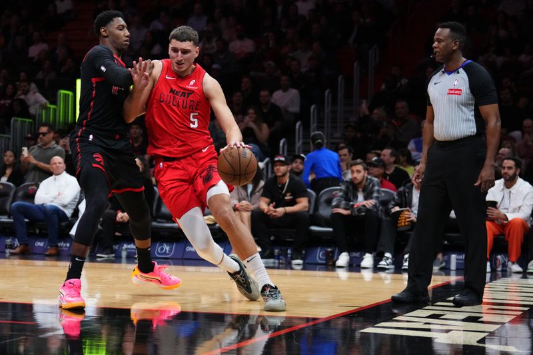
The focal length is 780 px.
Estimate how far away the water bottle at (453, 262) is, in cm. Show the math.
Endpoints: (453, 253), (453, 270)
Actual size ~ 20.4 cm
Size in pixels = 270 - 253 = 17 px
Depth = focal length * actual size / size in pixels = 780 * 20.4 / 17 = 936.0 cm
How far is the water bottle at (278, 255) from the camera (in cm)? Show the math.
Endpoints: (277, 247), (277, 264)
Actual size ~ 23.4 cm
Size in pixels = 264 - 247 = 17 px
Depth = focal length * actual size / size in pixels = 780 * 23.4 / 17 = 1073.6 cm
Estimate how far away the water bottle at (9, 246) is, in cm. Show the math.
Endpoints: (9, 237), (8, 257)
Actual size ~ 29.8 cm
Size in pixels = sqrt((9 - 8)**2 + (257 - 237)**2) = 20 px
Depth = focal length * actual size / size in pixels = 780 * 29.8 / 20 = 1162.2 cm
